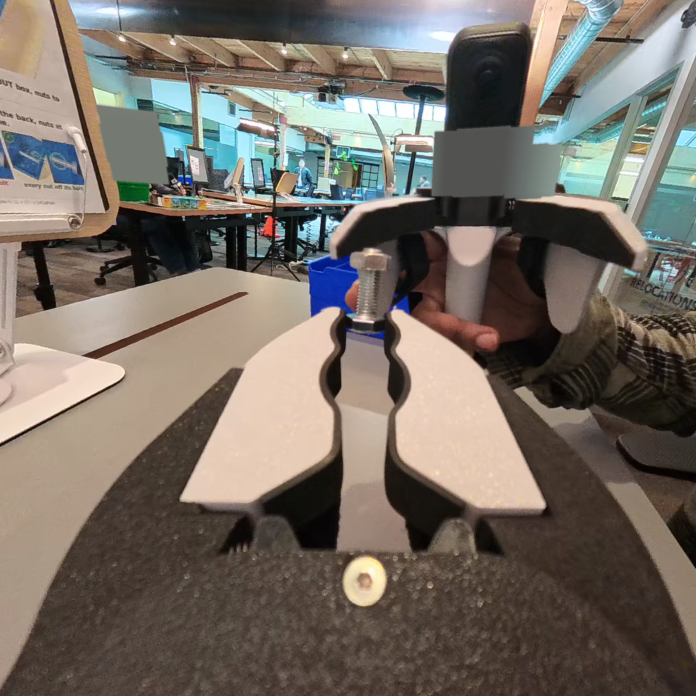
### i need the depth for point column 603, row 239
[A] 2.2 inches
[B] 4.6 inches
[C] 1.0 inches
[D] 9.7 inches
[B] 4.6 inches

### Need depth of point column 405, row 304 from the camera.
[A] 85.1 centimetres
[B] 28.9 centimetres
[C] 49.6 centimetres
[C] 49.6 centimetres

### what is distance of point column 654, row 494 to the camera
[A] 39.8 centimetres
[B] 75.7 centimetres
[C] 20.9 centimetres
[A] 39.8 centimetres

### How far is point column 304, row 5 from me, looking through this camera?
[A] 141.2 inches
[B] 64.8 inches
[A] 141.2 inches

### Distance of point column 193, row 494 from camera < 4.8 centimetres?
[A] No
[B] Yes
[A] No

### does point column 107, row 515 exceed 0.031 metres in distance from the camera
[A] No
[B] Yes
[B] Yes

